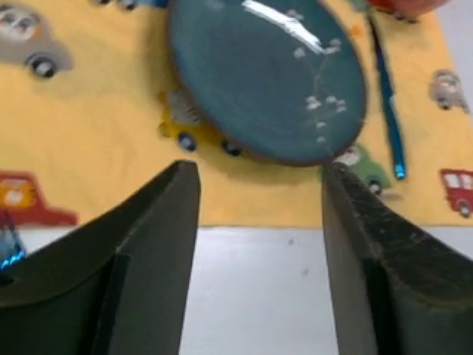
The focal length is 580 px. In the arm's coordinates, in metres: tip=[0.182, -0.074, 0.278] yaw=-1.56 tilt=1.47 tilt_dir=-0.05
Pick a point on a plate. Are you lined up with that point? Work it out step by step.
Plate: at (266, 64)
Going straight down, the gripper lands at: (39, 346)
Gap right in the image ≈ 0.149 m
Gap up in the image ≈ 0.260 m
Image right, in the arm's axes = (cos(yaw), sin(yaw)) = (cos(-1.56), sin(-1.56)) = (0.011, -1.000)
Image up, in the arm's axes = (-sin(yaw), cos(yaw)) = (1.000, 0.011)
Move = gap right × image right + gap up × image up = 0.149 × (0.011, -1.000) + 0.260 × (1.000, 0.011) = (0.262, -0.146) m
New position = tip + move = (0.182, -0.074) + (0.262, -0.146) = (0.444, -0.220) m
Distance to move = √(0.262² + (-0.146)²) = 0.300 m
Lined up (within 0.02 m)? 0.300 ≥ 0.02, so no
